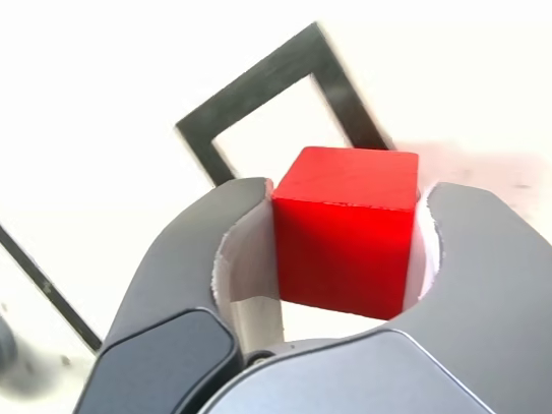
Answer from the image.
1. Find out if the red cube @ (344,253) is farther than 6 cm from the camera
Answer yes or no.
yes
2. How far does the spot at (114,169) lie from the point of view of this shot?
The camera sees the spot at (114,169) at a depth of 24.5 cm.
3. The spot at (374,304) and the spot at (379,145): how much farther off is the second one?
The range offset of the spot at (379,145) beyond the spot at (374,304) is 8.5 cm.
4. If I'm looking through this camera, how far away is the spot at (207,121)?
Relative to the camera, the spot at (207,121) sits at a depth of 21.6 cm.
